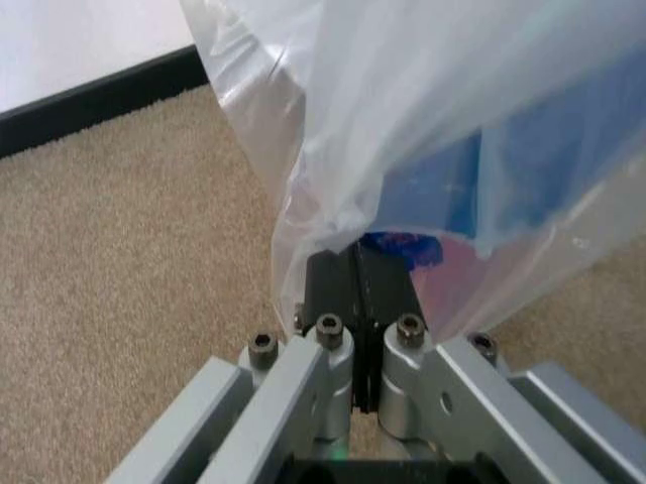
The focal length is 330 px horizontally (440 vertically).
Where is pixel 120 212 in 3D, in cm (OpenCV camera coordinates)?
(-26.2, -3.1, 42.5)

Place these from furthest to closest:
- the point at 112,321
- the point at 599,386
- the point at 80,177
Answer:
the point at 80,177
the point at 112,321
the point at 599,386

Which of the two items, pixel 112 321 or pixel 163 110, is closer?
pixel 112 321

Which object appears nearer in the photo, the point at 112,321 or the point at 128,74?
the point at 112,321

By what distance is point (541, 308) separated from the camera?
0.33 meters

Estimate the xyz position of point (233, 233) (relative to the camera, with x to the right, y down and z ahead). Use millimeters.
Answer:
(-105, -9, 394)

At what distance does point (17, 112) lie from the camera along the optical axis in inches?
17.76

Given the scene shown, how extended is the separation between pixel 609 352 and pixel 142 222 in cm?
51.7

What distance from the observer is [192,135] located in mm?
467

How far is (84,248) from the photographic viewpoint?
0.41 meters

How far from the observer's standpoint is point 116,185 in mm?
444

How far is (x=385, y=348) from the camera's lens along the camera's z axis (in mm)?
90

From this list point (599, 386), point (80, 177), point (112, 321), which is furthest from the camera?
point (80, 177)

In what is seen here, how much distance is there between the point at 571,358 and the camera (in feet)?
1.00

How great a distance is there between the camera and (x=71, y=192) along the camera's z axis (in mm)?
447

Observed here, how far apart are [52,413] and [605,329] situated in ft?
1.80

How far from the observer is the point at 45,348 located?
0.36 meters

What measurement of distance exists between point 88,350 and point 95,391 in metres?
0.04

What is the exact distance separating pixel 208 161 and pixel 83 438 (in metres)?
0.27

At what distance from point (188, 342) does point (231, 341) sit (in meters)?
0.05

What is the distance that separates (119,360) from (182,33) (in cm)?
33.1

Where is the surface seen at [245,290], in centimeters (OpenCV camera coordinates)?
(-8.3, 3.9, 36.0)

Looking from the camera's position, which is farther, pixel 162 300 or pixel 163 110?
pixel 163 110
